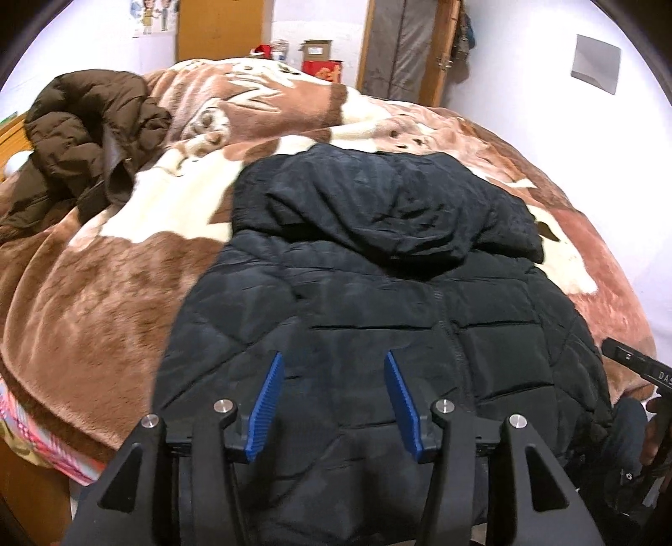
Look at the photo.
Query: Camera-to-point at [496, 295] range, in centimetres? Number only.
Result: 26.1
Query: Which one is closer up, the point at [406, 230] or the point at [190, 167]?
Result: point at [406, 230]
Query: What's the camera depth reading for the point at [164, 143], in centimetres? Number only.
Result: 55.7
